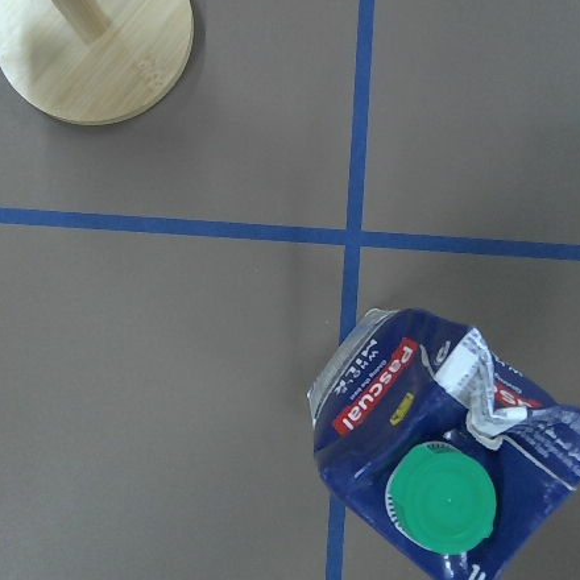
<question>is the green cap at (440, 498) over 6cm wide
Write 1 for yes and 0 for no.</question>
<answer>0</answer>
<question>The green cap at (440, 498) — depth? Measure in centimetres.</question>
<answer>18.4cm.</answer>
